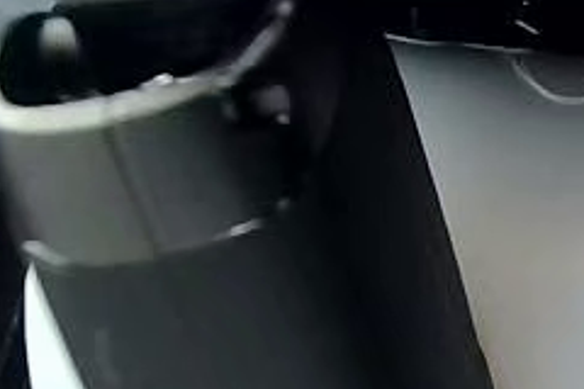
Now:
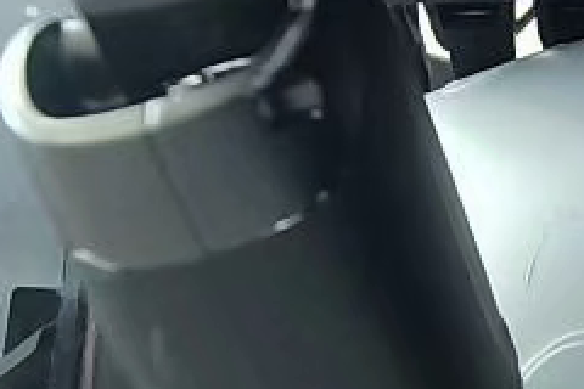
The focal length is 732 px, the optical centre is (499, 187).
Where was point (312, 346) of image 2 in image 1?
on the gripper
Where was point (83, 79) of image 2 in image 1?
on the gripper
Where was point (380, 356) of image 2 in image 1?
on the gripper
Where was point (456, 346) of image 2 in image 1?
on the gripper
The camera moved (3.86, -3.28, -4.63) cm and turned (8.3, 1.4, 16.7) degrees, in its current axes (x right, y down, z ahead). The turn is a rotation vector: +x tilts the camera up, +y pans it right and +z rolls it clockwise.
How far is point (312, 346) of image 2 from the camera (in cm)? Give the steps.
Match in image 1: it moves with the camera, so can't triangulate
Depth by eye ≈ 6.6 cm
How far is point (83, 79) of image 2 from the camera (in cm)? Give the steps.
Match in image 1: it moves with the camera, so can't triangulate
Depth by eye ≈ 6.0 cm
